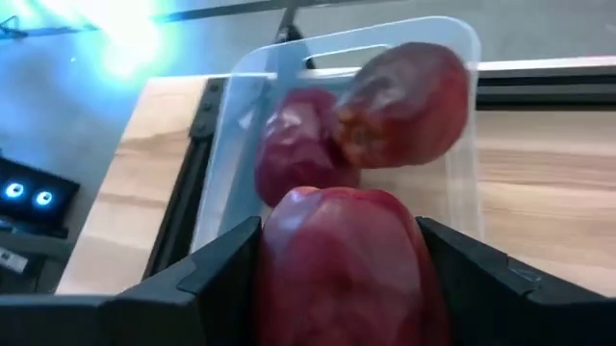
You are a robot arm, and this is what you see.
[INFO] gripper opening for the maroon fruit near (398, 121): 64 mm
